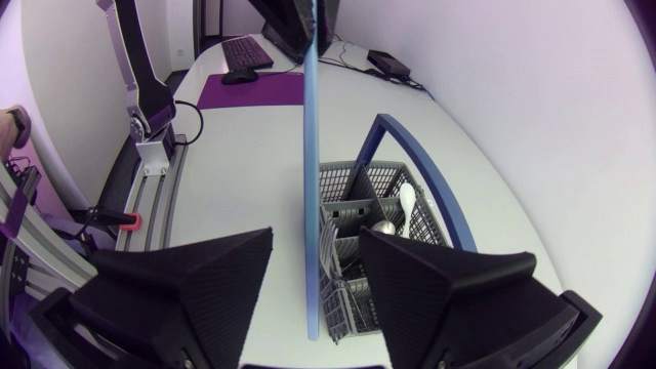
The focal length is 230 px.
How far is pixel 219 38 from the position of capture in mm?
3590

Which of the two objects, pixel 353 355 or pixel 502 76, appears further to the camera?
pixel 502 76

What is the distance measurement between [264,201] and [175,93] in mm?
522

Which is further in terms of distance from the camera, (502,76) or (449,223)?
(502,76)

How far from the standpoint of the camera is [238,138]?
505 mm

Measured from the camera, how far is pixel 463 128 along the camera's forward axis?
0.753 m

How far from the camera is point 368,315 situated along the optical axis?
27.7cm

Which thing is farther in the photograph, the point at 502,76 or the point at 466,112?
the point at 466,112

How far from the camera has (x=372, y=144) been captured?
297mm

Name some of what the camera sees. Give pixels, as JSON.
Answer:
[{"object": "flat blue strip", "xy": [312, 154]}]

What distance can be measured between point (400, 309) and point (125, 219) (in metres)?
0.370

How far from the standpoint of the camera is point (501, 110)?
22.39 inches

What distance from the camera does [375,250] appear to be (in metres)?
0.092

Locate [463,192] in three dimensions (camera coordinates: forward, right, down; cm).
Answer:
(50.4, 36.4, 4.9)

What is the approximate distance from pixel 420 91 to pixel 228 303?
105.8 centimetres

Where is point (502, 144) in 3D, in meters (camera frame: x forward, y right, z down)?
(0.583, 0.600, -0.094)

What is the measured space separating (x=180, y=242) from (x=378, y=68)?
1061 millimetres

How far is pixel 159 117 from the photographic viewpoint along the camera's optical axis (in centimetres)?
30.6
